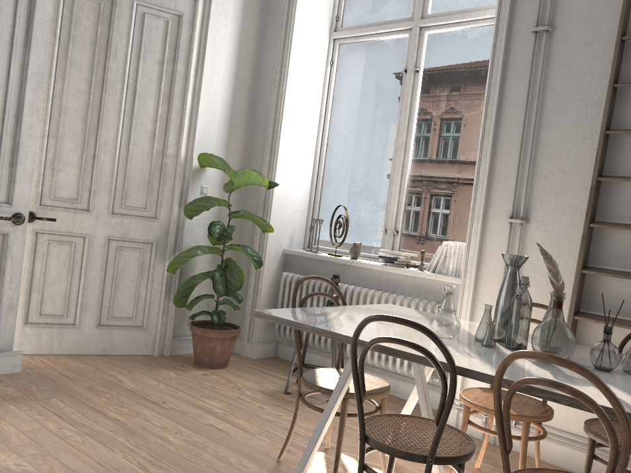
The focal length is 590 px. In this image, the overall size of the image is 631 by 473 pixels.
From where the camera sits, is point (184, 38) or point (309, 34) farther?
point (309, 34)

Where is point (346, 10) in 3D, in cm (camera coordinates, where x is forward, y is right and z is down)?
(518, 28, -199)

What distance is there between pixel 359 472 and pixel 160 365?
262 centimetres

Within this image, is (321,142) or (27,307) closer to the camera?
(27,307)

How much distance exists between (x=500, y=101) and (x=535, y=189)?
61 cm

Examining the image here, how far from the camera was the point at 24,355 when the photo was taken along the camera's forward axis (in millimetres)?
4218

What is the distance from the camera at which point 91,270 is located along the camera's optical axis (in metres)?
4.39

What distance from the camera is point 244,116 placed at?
16.6 feet

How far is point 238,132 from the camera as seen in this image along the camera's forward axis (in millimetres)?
5031

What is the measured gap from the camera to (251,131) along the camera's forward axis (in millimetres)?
5135

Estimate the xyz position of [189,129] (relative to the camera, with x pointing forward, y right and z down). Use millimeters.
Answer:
(4636, -993, -843)

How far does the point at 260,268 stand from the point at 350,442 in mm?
1994

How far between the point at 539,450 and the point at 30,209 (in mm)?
3601

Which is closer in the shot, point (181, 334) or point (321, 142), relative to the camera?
point (181, 334)

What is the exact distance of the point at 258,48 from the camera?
511 cm

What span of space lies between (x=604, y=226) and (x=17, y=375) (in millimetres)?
3622

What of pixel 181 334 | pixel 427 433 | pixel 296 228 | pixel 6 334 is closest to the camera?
pixel 427 433

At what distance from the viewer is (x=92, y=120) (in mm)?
4335

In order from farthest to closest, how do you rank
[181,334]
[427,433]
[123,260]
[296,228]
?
1. [296,228]
2. [181,334]
3. [123,260]
4. [427,433]

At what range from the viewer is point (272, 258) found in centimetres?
499

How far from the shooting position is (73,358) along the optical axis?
4.29m

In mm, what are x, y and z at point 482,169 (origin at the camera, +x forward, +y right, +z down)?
(3719, 1063, -423)

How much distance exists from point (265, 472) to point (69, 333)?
89.3 inches
